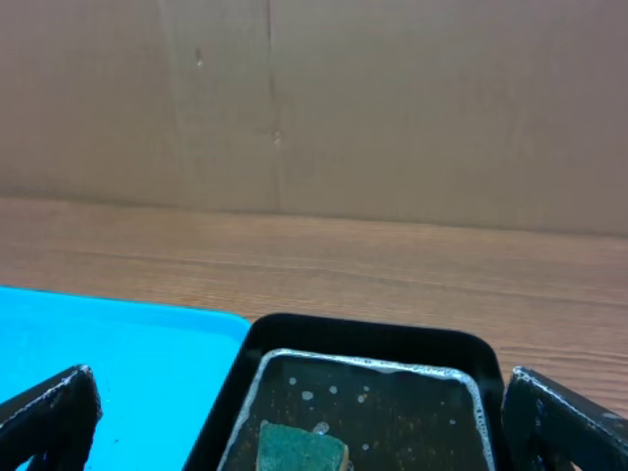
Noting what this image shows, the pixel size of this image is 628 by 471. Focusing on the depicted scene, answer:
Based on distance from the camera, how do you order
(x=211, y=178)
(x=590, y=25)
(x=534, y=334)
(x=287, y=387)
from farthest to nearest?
(x=211, y=178), (x=590, y=25), (x=534, y=334), (x=287, y=387)

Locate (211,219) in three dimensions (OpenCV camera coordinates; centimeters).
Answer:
(-15.8, -2.5, 64.5)

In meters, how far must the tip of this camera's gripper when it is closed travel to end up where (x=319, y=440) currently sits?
0.186

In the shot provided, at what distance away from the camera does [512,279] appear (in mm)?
485

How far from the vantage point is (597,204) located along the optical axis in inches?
22.27

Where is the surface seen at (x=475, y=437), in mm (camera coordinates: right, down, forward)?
(109, 136, 289)

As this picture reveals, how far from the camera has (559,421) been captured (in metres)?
0.075

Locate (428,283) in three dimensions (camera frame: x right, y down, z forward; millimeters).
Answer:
(127, 53, 480)

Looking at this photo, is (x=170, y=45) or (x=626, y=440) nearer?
(x=626, y=440)

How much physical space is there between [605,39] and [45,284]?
2.276 feet

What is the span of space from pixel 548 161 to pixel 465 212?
0.120 meters

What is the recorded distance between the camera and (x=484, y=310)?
0.433m

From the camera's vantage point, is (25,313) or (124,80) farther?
(124,80)

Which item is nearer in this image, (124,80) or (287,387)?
(287,387)

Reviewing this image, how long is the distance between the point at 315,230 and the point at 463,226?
21.1cm

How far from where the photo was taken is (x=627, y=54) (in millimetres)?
485

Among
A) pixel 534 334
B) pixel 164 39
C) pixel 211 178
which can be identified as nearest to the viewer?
pixel 534 334

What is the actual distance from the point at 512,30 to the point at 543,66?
56mm

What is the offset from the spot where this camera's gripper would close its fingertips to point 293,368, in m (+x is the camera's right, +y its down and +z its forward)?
(-0.013, 0.074, 0.253)

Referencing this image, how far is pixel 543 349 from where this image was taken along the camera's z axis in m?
0.378

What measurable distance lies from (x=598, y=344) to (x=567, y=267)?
5.67 inches

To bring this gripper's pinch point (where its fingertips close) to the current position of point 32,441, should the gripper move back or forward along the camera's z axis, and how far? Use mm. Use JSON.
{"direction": "back", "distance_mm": 22}

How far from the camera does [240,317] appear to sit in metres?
0.395

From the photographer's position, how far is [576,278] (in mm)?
487

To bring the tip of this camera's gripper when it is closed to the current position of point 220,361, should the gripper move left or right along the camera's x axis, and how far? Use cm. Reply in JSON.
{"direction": "left", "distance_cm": 7.7}

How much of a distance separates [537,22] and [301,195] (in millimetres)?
359

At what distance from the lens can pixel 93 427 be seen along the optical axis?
0.093 metres
